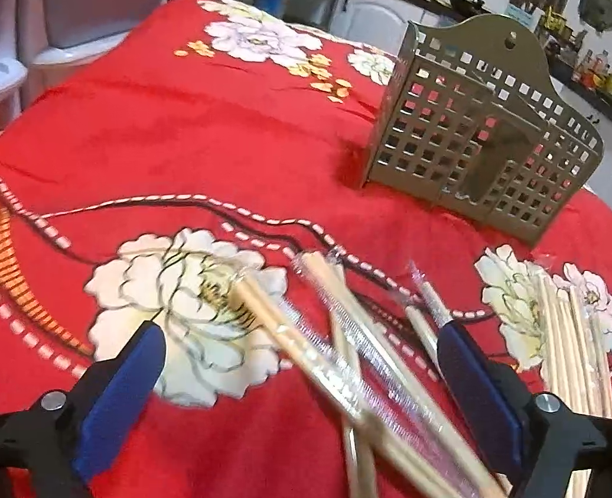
The red flowered cloth @ (182,149) appears at a camera distance of 9.1 in.
From the camera's viewpoint, the farther of pixel (501,174) and pixel (376,5) is pixel (376,5).
Of pixel (170,490) and pixel (534,39), the camera is farther from pixel (534,39).
Pixel (251,18) is at a depth of 18.9 in.
Relative to the camera, pixel (498,235) sits at a depth of 10.8 in.
From where the picture was taken, pixel (277,138) is about 10.7 in away.
The direct distance between the red flowered cloth @ (182,149) and pixel (170,490) works out to 8.0 in.
Pixel (376,5) lies at a distance from pixel (501,174) of about 66.6 in.
